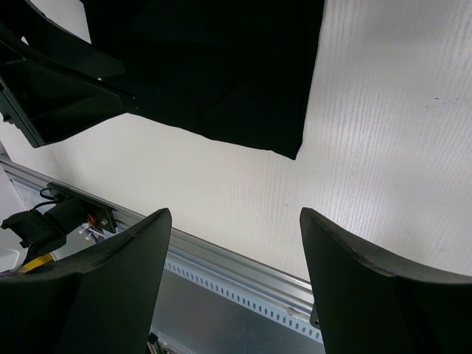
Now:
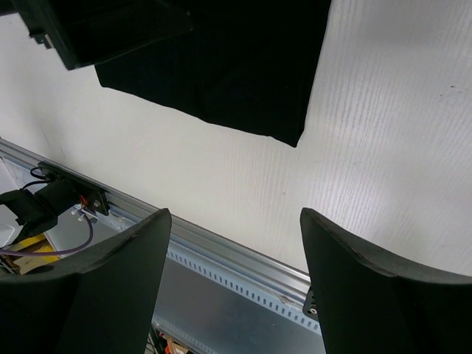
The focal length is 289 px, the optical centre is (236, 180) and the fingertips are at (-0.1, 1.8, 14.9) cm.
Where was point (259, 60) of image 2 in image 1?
[258, 81]
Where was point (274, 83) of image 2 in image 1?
[272, 101]
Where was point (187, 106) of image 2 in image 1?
[191, 125]
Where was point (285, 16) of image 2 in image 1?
[279, 41]
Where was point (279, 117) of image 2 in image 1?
[278, 132]
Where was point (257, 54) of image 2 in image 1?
[255, 76]
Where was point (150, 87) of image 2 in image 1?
[156, 110]
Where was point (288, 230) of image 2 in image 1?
[292, 240]
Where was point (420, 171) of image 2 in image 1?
[414, 178]
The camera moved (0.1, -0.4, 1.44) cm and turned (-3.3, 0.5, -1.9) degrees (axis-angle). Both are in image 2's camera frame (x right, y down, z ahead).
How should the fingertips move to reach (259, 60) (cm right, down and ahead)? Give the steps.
Same point in image 1: (258, 81)
Lens distortion: small
Without the rotation = (258, 81) rotated by (3.3, -0.5, 1.9) degrees = (260, 63)
Parallax in y = 63 - 60 = 3 px, too small to triangulate
Estimated depth: about 23.7 cm
Right of the camera = (x - centre x) * depth / focal length = (259 - 236) * 23.7 / 289 = 1.9 cm
Down from the camera = (y - centre y) * depth / focal length = (60 - 180) * 23.7 / 289 = -9.8 cm
Offset = (right, down, depth) - fingertips = (1.9, -9.8, 23.7) - (-0.1, 1.8, 14.9) = (2.0, -11.6, 8.8) cm
Would closing now pinch that exact spot? no
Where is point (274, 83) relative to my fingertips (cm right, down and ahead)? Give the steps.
Same point in image 1: (272, 101)
Lens distortion: small
Without the rotation = (272, 101) rotated by (3.3, -0.5, 1.9) degrees = (273, 84)
Parallax in x = 273 - 274 = -1 px, too small to triangulate
Estimated depth: about 24.3 cm
Right of the camera = (x - centre x) * depth / focal length = (274 - 236) * 24.3 / 289 = 3.2 cm
Down from the camera = (y - centre y) * depth / focal length = (83 - 180) * 24.3 / 289 = -8.2 cm
Offset = (right, down, depth) - fingertips = (3.2, -8.2, 24.3) - (-0.1, 1.8, 14.9) = (3.3, -10.0, 9.4) cm
Would closing now pinch that exact spot? no
